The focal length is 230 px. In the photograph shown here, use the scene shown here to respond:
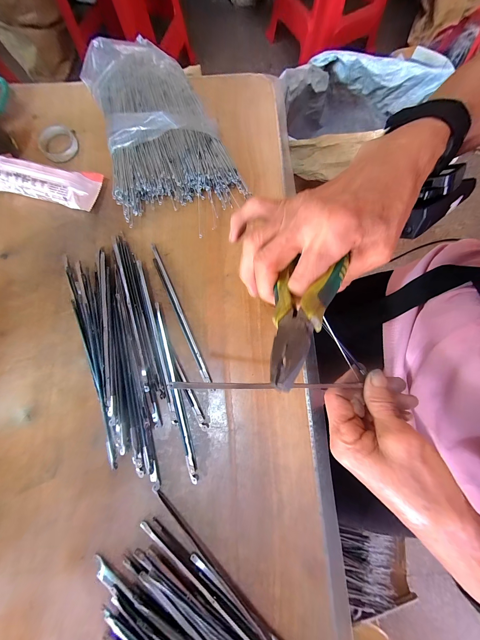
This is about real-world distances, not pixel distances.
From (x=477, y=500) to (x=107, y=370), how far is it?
389 mm

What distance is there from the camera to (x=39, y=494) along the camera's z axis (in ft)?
0.751

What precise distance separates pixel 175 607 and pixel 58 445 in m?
0.186

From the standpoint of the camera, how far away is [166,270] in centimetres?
27.3

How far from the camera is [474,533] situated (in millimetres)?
144

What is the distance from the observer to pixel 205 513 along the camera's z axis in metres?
0.228

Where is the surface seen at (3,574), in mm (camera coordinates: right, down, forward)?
(-228, 246, 219)

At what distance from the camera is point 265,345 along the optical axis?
259 millimetres

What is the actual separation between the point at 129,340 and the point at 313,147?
41.0cm

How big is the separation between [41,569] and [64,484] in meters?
0.077

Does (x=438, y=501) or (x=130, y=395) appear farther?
(x=130, y=395)

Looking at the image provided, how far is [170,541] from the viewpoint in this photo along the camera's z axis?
22.2 cm

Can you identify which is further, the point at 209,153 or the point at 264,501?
the point at 209,153

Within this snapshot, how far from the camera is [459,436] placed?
0.224m

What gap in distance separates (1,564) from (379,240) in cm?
44.5

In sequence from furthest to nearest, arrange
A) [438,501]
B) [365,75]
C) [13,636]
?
[365,75] → [13,636] → [438,501]

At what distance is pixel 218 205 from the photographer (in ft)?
0.961

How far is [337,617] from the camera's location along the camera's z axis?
21.2cm

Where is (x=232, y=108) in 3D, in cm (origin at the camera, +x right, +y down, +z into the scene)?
(-1.1, -29.4, 31.6)

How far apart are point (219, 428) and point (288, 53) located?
1.834 m

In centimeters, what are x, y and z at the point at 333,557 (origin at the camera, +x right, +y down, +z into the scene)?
(9.0, 23.0, 22.1)

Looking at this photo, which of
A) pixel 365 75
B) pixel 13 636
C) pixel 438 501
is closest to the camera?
pixel 438 501

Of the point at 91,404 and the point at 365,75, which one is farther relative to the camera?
the point at 365,75
